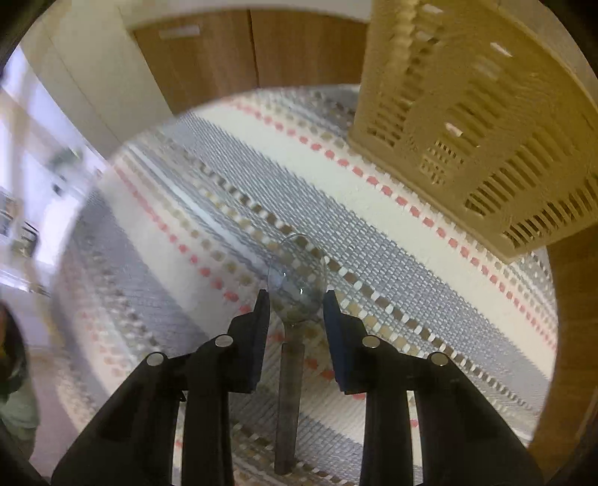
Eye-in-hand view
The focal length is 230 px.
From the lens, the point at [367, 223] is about 16 cm away.
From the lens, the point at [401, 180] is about 16 cm away.
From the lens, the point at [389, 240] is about 15 cm away.
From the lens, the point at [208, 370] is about 6 cm away.
